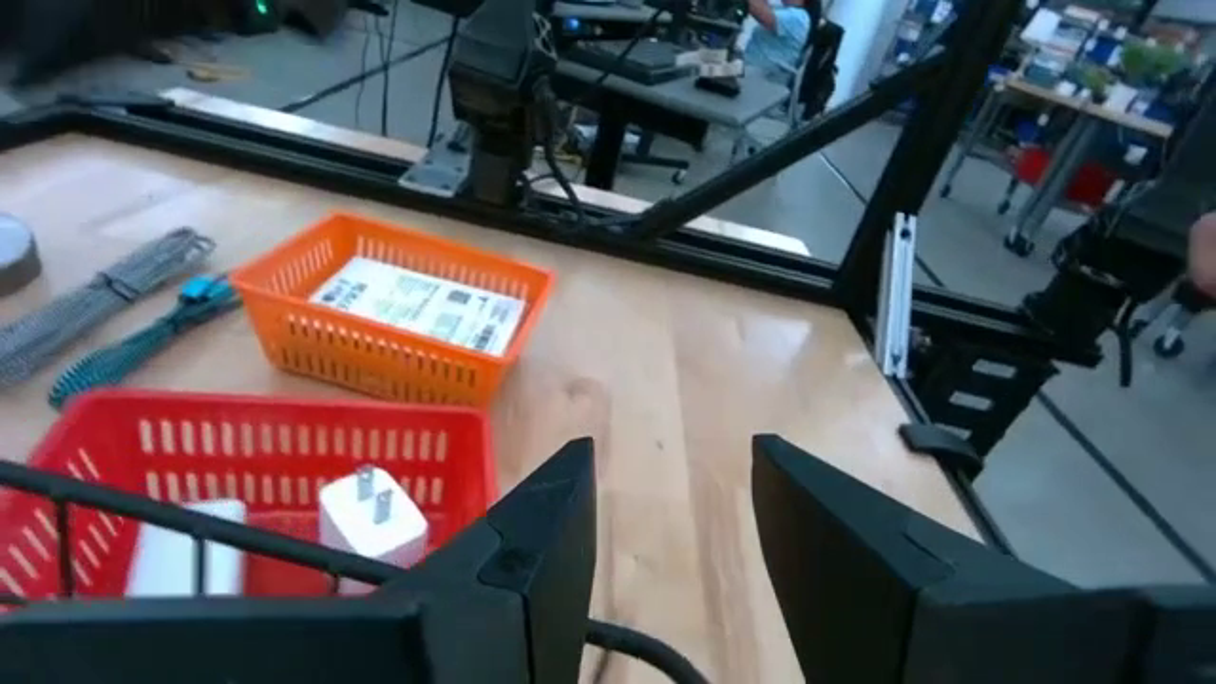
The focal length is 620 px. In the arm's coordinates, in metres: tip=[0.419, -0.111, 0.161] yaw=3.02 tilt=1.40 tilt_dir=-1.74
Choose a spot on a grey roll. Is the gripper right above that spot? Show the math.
Grey roll: pixel (10, 247)
Where the gripper would land: below the image
Error right in the image ≈ -0.332 m
Error up in the image ≈ 0.250 m
Image right, in the arm's axes = (cos(yaw), sin(yaw)) = (cos(3.02), sin(3.02)) = (-0.993, 0.121)
Image up, in the arm's axes = (-sin(yaw), cos(yaw)) = (-0.121, -0.993)
Move = error right × image right + error up × image up = -0.332 × (-0.993, 0.121) + 0.250 × (-0.121, -0.993) = (0.299, -0.288) m
Target = tip + move = (0.419, -0.111) + (0.299, -0.288) = (0.718, -0.399) m
Length of the move = √(0.299² + (-0.288)²) = 0.415 m
Lined up (within 0.02 m)? 0.415 ≥ 0.02, so no
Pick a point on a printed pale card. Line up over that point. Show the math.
Printed pale card: pixel (420, 303)
Where the gripper would land: below the image
Error right in the image ≈ -0.098 m
Error up in the image ≈ 0.252 m
Image right, in the arm's axes = (cos(yaw), sin(yaw)) = (cos(3.02), sin(3.02)) = (-0.993, 0.121)
Image up, in the arm's axes = (-sin(yaw), cos(yaw)) = (-0.121, -0.993)
Move = error right × image right + error up × image up = -0.098 × (-0.993, 0.121) + 0.252 × (-0.121, -0.993) = (0.067, -0.262) m
Target = tip + move = (0.419, -0.111) + (0.067, -0.262) = (0.486, -0.373) m
Length of the move = √(0.067² + (-0.262)²) = 0.270 m
Lined up to begin with (within 0.02 m)? 0.270 ≥ 0.02, so no
